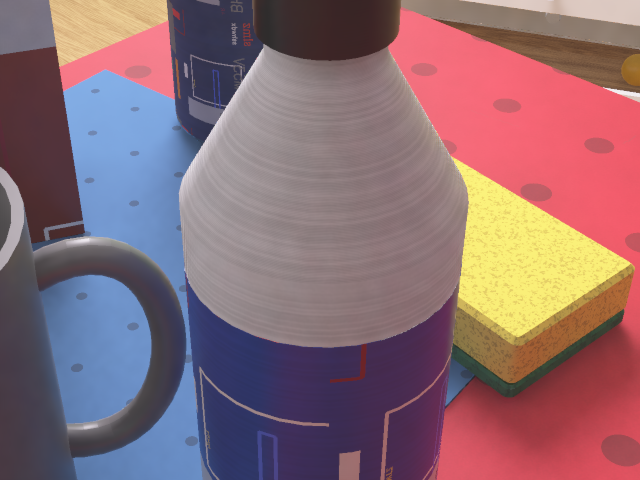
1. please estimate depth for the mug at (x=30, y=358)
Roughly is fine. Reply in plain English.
26 centimeters.
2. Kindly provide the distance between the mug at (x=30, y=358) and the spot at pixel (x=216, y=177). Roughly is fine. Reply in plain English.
7 centimeters
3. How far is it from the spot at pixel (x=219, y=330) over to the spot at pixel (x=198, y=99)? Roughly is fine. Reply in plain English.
My estimate is 25 centimeters.
